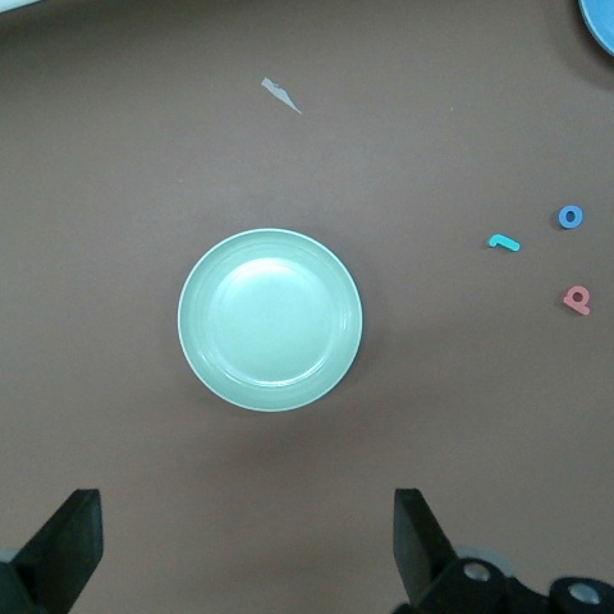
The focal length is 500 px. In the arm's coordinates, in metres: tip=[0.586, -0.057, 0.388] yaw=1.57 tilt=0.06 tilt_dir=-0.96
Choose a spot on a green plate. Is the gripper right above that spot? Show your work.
Green plate: pixel (270, 320)
Where the gripper would land: (287, 326)
Gap right in the picture ≈ -0.018 m
Gap up in the picture ≈ 0.007 m
Picture right, in the arm's axes = (cos(yaw), sin(yaw)) = (cos(1.57), sin(1.57)) = (0.001, 1.000)
Picture up, in the arm's axes = (-sin(yaw), cos(yaw)) = (-1.000, 0.001)
Move = gap right × picture right + gap up × picture up = -0.018 × (0.001, 1.000) + 0.007 × (-1.000, 0.001) = (-0.007, -0.018) m
Goal = tip + move = (0.586, -0.057) + (-0.007, -0.018) = (0.579, -0.075) m
Length of the move = √((-0.007)² + (-0.018)²) = 0.019 m
Lined up (within 0.02 m)? 0.019 < 0.02, so yes
